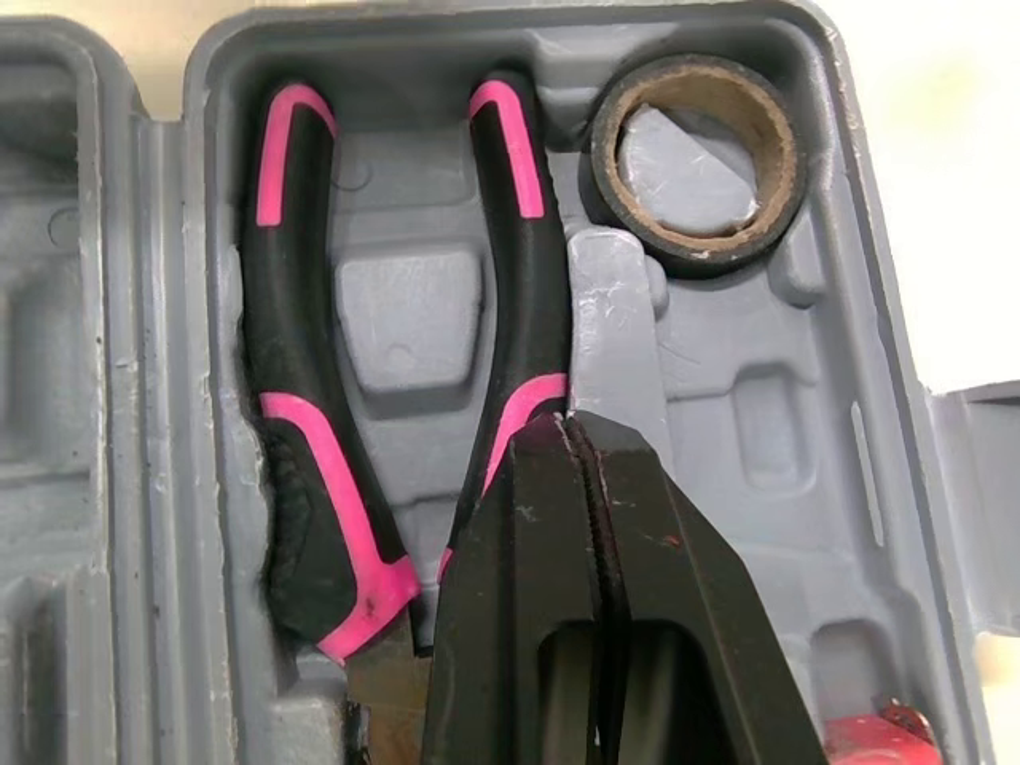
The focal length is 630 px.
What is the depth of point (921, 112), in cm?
12.0
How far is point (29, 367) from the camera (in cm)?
9.9
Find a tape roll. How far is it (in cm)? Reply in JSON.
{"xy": [721, 88], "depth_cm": 11.1}
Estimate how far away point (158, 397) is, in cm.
9.3
